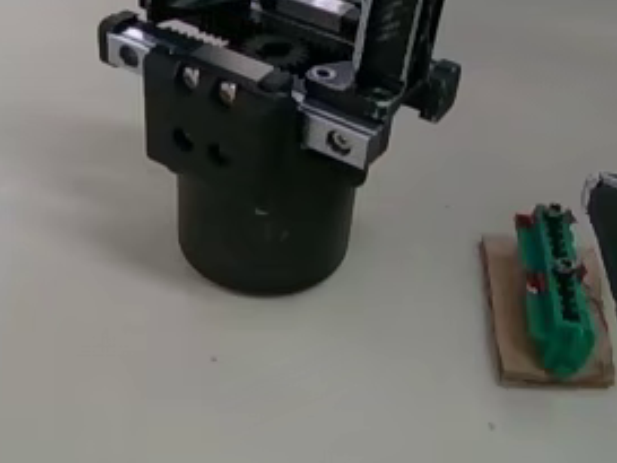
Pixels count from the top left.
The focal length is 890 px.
<question>Planning a pinch grasp on the green block: how wide is it?</question>
<answer>0.013 meters</answer>
<question>How far into the scene is the green block, counting from the camera?
[A] 0.456 meters [B] 0.208 meters [C] 0.095 meters [D] 0.998 meters</question>
<answer>B</answer>
